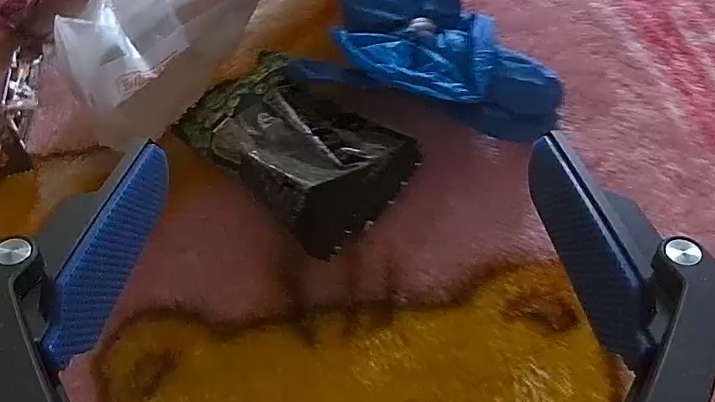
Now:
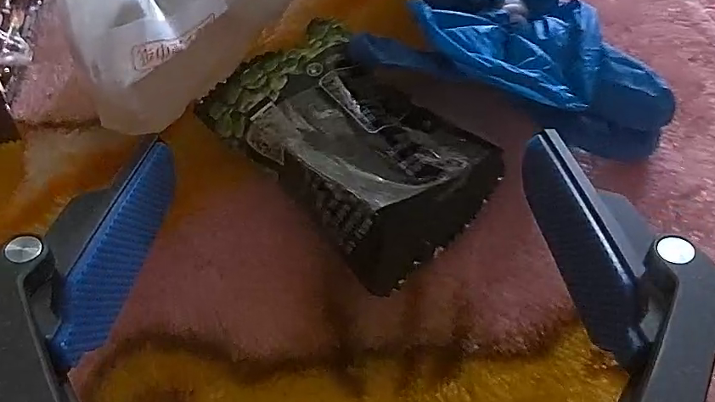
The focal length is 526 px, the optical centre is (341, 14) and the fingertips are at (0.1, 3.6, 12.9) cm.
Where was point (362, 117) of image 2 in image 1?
[298, 122]
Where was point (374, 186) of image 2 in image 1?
[308, 172]
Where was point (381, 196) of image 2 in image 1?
[312, 179]
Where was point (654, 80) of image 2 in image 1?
[540, 72]
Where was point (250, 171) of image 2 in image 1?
[217, 174]
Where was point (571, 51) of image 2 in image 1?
[465, 55]
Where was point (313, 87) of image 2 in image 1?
[259, 102]
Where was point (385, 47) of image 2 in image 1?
[316, 67]
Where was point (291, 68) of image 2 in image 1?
[243, 89]
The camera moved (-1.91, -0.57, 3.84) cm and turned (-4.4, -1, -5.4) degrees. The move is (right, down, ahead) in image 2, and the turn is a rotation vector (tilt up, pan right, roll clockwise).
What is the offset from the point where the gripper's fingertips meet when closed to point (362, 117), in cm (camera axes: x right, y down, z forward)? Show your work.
In image 1: (298, 122)
Lens distortion: small
Without the rotation = (298, 122) rotated by (4.4, 1, 5.4) degrees = (300, 76)
Disparity in x = 300 - 362 = -62 px
Pixels from centre = 300 - 341 = -41 px
Depth = (focal length * move right - pixels from centre * move ahead) / disparity = (526 * (-1.91) - (-41) * 3.84) / (-62) = (-1004.66 - (-157.44)) / (-62) = -847.22 / (-62) = 13.7 cm
Right of the camera = (x - centre x) * depth / focal length = (362 - 341) * 13.7 / 526 = 0.5 cm
Down from the camera = (y - centre y) * depth / focal length = (117 - 14) * 13.7 / 526 = 2.7 cm
From the fingertips = (right, down, depth) - fingertips = (0.5, 2.7, 13.7) - (0.1, 3.6, 12.9) = (0.4, -0.9, 0.8) cm
Would the fingertips close on that exact spot? maybe
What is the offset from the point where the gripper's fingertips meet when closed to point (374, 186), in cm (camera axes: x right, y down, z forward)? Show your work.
In image 1: (308, 172)
Lens distortion: small
Without the rotation = (308, 172) rotated by (4.4, 1, 5.4) degrees = (305, 126)
Disparity in x = 305 - 374 = -69 px
Pixels from centre = 305 - 341 = -36 px
Depth = (focal length * move right - pixels from centre * move ahead) / disparity = (526 * (-1.91) - (-36) * 3.84) / (-69) = (-1004.66 - (-138.24)) / (-69) = -866.42 / (-69) = 12.6 cm
Right of the camera ~ 0.8 cm
Down from the camera ~ 4.3 cm
From the fingertips = (right, down, depth) - fingertips = (0.8, 4.3, 12.6) - (0.1, 3.6, 12.9) = (0.7, 0.7, -0.3) cm
Would the fingertips close on that exact spot? yes
